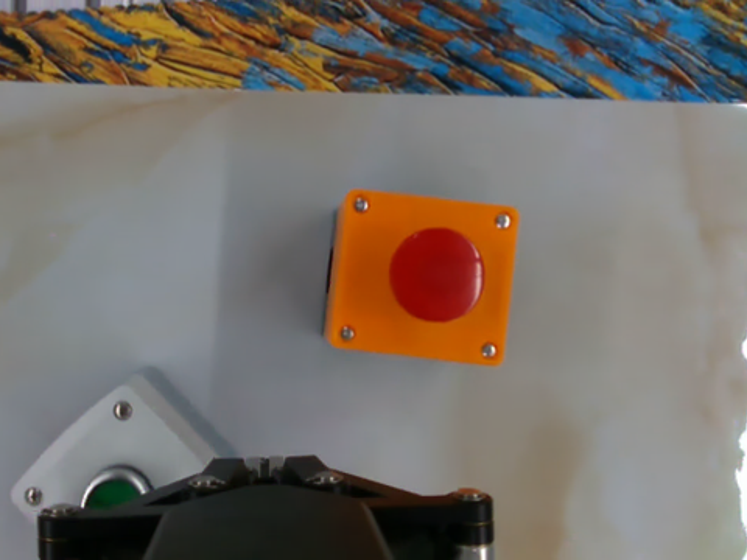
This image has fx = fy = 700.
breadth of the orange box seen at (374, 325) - 81 mm.
